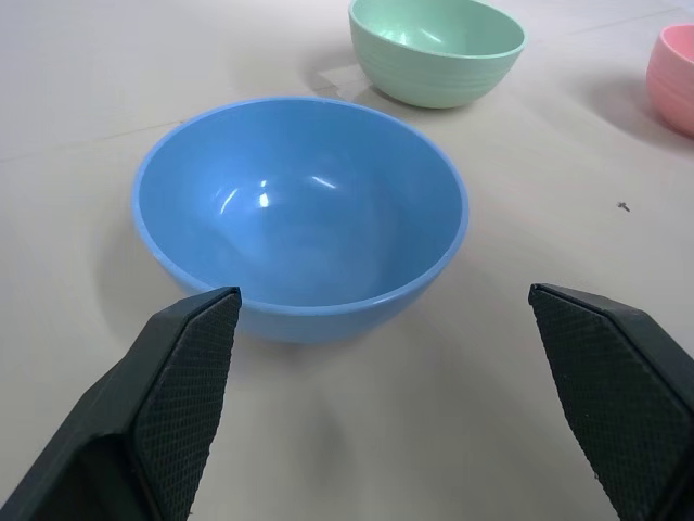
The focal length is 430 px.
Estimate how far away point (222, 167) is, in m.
0.204
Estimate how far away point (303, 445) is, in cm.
15.1
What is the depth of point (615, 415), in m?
0.071
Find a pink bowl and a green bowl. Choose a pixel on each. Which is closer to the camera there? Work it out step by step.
Pink bowl: at (670, 67), depth: about 29.1 cm
Green bowl: at (423, 65), depth: about 26.1 cm
Comparison: 26.1 < 29.1
Closer to the camera: green bowl
